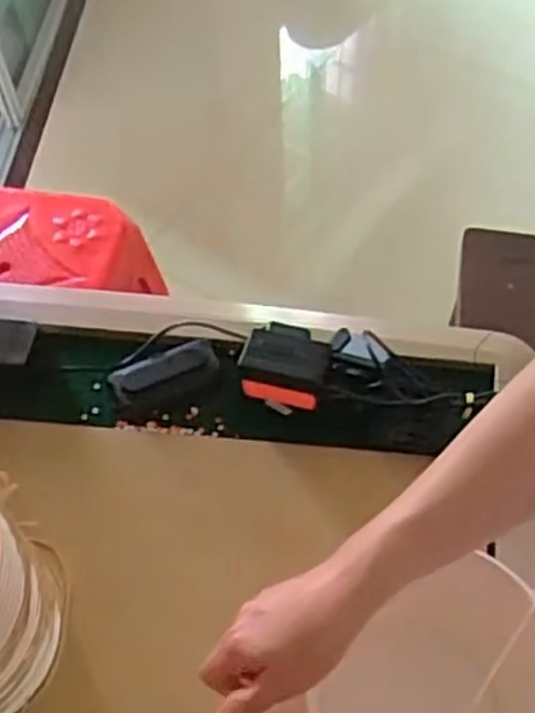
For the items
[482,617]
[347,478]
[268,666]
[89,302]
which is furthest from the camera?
[89,302]

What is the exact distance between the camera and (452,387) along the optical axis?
2.440ft

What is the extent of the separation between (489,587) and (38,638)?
0.348m

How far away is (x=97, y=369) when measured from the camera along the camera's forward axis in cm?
79.5

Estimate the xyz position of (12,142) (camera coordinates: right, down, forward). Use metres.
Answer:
(-0.693, -0.573, 2.289)

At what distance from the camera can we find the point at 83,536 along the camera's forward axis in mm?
704

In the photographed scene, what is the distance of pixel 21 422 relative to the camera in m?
0.769

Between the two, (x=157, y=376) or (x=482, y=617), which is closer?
(x=482, y=617)

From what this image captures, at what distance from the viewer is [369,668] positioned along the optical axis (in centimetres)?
61.4

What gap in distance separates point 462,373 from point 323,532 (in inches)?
7.80

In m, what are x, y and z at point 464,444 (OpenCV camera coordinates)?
(0.112, 0.051, 0.464)

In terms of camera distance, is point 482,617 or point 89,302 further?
point 89,302

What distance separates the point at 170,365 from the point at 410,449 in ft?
0.778

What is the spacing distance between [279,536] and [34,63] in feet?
6.703

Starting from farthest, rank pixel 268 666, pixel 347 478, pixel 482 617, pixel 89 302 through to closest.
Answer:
pixel 89 302, pixel 347 478, pixel 482 617, pixel 268 666

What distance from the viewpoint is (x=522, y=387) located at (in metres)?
0.471

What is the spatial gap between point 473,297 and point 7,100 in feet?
4.999

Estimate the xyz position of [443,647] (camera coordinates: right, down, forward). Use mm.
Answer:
(135, 225, 616)

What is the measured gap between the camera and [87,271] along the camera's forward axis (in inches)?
44.12

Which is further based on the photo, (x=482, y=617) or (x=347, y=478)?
(x=347, y=478)

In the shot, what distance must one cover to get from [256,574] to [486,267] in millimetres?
771

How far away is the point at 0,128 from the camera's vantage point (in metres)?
2.303

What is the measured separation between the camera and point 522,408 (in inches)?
18.16
